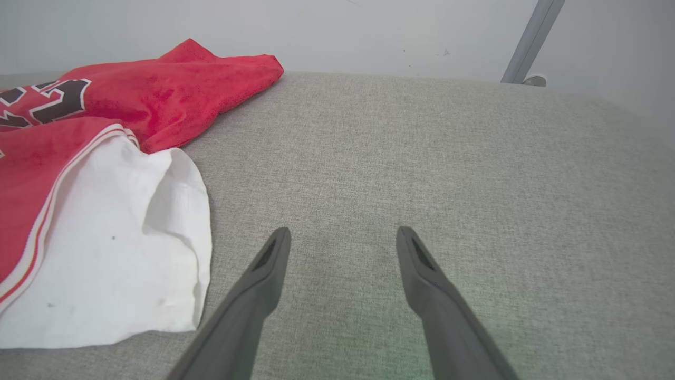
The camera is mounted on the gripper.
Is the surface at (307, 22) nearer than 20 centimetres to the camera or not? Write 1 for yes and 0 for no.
0
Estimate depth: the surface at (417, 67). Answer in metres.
0.423 metres
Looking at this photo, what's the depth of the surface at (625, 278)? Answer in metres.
0.155 metres
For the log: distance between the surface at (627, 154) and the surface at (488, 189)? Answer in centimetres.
15.7 centimetres
